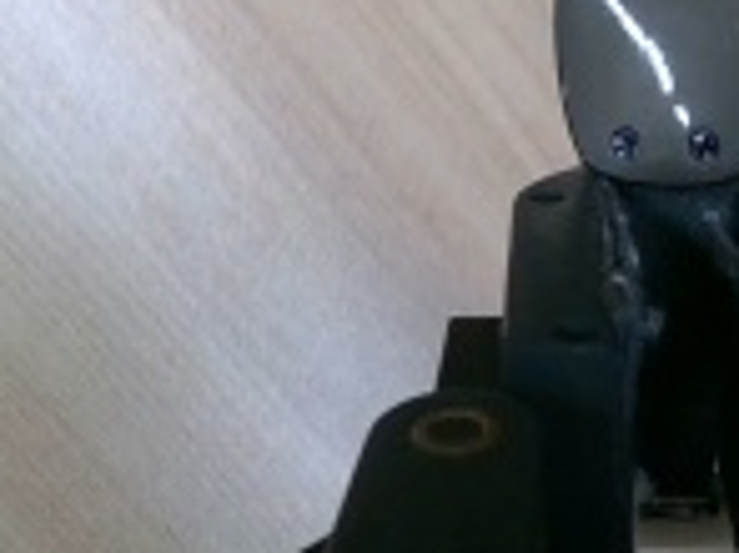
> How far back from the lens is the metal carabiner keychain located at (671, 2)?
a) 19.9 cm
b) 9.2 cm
b) 9.2 cm
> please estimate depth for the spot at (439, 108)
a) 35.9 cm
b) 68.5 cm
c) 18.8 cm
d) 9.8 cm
c) 18.8 cm
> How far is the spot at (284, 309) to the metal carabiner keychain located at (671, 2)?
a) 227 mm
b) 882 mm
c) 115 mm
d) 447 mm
c) 115 mm
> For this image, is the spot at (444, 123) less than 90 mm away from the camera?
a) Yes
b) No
b) No
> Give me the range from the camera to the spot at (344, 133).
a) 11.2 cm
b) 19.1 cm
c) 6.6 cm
b) 19.1 cm
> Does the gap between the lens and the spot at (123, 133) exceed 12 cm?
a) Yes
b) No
a) Yes
